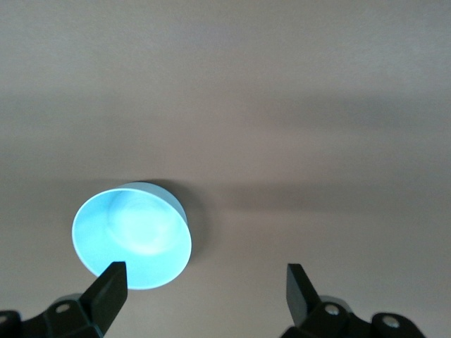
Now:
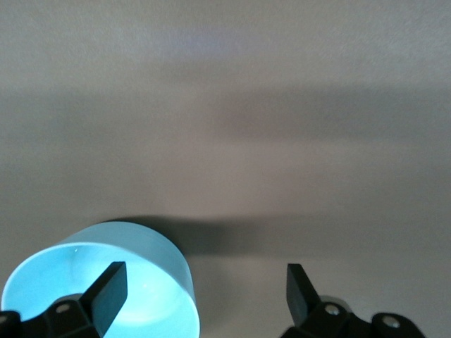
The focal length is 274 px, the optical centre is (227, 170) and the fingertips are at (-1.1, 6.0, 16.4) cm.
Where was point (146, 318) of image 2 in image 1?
[157, 250]
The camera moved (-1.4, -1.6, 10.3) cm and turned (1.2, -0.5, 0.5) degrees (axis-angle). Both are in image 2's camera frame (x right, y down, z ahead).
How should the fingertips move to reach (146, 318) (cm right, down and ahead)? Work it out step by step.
In image 1: (157, 250)
Lens distortion: small
Corrected for the turn = (157, 250) rotated by (-1.2, 0.5, -0.5) degrees = (160, 257)
Parallax in y = 257 - 318 = -61 px
Pixels from centre = 257 - 170 = 87 px
Depth = (focal length · move down - pixels from centre · move ahead) / parallax = (274 · (-1.6) - 87 · 10.3) / (-61) = (-438.4 - 896.1) / (-61) = -1334.5 / (-61) = 21.9 cm
Right of the camera ≈ -6.5 cm
Down from the camera ≈ 12.1 cm
From the fingertips = (right, down, depth) - fingertips = (-6.5, 12.1, 21.9) - (-1.1, 6.0, 16.4) = (-5.4, 6.1, 5.5) cm
Between the fingers? no
